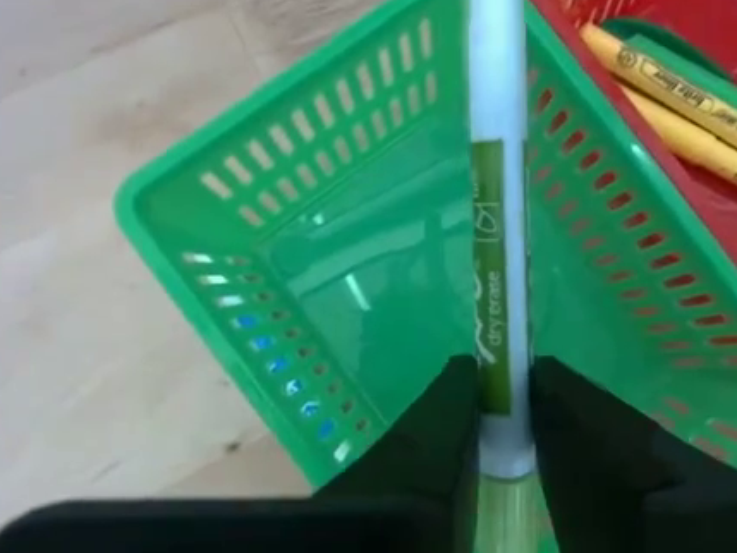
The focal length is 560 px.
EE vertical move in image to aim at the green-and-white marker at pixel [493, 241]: up
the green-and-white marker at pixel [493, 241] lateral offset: left 0.2cm
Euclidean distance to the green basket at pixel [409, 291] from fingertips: 7.5cm
